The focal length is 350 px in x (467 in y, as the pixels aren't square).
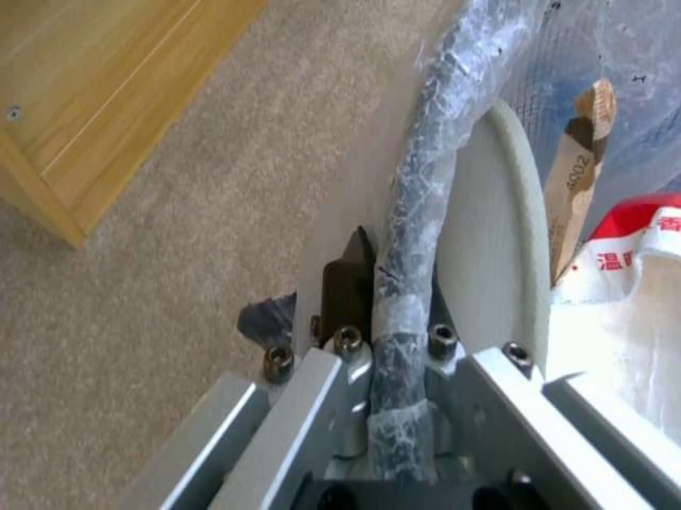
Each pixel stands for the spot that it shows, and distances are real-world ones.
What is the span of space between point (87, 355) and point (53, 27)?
0.29 meters

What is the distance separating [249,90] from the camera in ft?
1.76

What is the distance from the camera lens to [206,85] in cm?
52.7

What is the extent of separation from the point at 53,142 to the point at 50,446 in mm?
230

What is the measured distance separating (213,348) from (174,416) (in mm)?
64

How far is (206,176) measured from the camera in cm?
47.3

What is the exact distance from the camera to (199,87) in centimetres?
52.2

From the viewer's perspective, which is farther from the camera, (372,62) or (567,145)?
(372,62)

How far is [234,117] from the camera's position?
0.51m

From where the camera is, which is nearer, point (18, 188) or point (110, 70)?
point (18, 188)

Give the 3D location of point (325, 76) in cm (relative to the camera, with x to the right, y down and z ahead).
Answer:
(-2.2, -21.5, 56.0)

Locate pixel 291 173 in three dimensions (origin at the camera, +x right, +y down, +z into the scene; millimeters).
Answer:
(-68, -86, 490)

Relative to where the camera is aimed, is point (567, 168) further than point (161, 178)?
No

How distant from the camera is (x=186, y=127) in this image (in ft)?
1.63

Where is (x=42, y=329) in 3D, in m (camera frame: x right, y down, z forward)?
(-0.323, 0.061, 0.376)

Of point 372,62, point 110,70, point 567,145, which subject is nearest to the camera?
point 567,145

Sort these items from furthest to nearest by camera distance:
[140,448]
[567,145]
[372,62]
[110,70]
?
[372,62] > [110,70] > [140,448] > [567,145]

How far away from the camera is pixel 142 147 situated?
1.498 feet

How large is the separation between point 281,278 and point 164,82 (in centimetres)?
25.0

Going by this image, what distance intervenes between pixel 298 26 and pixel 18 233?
1.492 ft

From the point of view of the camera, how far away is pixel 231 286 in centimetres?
42.0

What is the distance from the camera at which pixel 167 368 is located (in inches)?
14.84

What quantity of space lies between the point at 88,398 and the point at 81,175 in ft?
0.60
